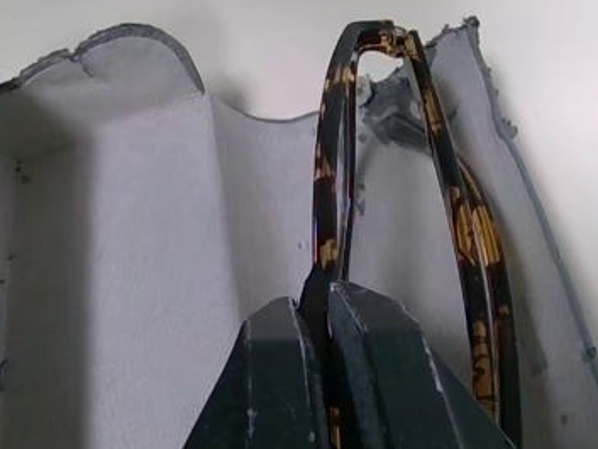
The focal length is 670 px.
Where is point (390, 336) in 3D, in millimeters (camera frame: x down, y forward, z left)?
(13, 75, -10)

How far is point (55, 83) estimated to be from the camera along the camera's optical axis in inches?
6.11

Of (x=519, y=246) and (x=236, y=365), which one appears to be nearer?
(x=236, y=365)

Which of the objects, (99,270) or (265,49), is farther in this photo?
(265,49)

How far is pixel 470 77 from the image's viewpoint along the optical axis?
143 millimetres

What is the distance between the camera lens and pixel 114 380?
5.36 inches

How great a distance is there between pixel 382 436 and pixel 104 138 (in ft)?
0.43

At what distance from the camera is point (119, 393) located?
0.14 metres

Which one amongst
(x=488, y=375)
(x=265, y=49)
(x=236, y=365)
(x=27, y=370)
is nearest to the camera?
(x=236, y=365)

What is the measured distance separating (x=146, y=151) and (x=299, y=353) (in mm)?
109

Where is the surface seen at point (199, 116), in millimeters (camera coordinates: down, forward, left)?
(-28, 177, 26)

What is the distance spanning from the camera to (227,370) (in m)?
0.07

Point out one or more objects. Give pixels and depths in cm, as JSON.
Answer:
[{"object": "case", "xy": [95, 365], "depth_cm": 13.8}]

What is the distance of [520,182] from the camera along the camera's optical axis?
12.9 centimetres

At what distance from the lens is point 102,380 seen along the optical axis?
13.6 cm

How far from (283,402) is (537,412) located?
6.9 cm

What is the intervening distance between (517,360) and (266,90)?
103 millimetres

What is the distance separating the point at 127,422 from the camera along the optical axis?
5.17 inches
